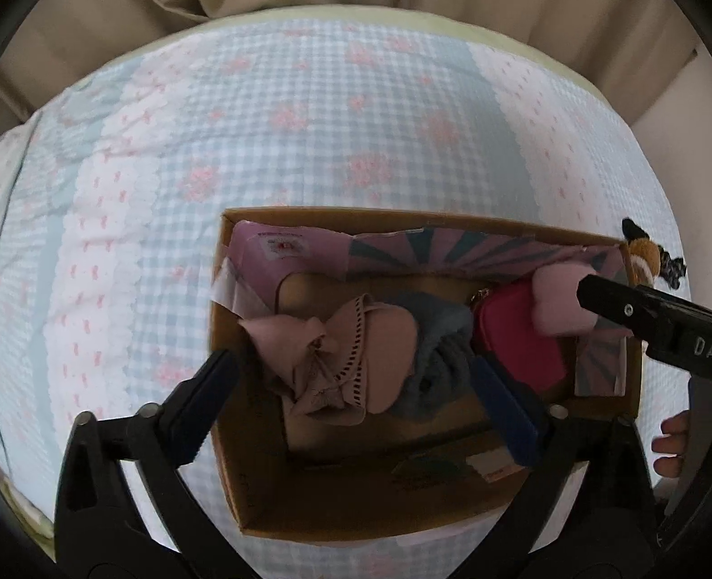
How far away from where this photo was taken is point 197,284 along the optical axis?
0.634 ft

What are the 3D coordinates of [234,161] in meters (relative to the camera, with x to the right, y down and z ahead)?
(-0.112, -0.116, 0.218)

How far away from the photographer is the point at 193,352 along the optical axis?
182 millimetres

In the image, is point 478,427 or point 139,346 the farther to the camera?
point 478,427

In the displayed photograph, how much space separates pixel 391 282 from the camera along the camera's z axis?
0.216 m

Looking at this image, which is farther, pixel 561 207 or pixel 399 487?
pixel 561 207

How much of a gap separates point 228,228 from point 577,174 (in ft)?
1.312

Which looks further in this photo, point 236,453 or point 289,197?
point 289,197

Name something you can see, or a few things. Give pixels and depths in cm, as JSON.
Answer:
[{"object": "grey knit", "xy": [441, 353], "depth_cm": 15.9}, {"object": "cardboard box", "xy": [247, 453], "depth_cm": 12.2}, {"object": "beige cloth", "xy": [328, 358], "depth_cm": 14.9}, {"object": "checked bedspread", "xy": [310, 132], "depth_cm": 23.0}]

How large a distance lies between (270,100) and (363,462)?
14.02 inches

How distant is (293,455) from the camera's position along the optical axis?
18.9 cm

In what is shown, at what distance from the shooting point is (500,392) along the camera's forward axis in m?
0.080

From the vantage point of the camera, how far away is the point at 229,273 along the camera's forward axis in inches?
4.66

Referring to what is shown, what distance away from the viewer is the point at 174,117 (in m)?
0.225

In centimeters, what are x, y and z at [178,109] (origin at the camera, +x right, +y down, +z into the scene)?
(-21.4, -21.3, 22.9)

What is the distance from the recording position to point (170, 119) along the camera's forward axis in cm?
22.5

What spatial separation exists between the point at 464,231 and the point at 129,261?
0.268 m

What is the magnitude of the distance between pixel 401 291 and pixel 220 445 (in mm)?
157
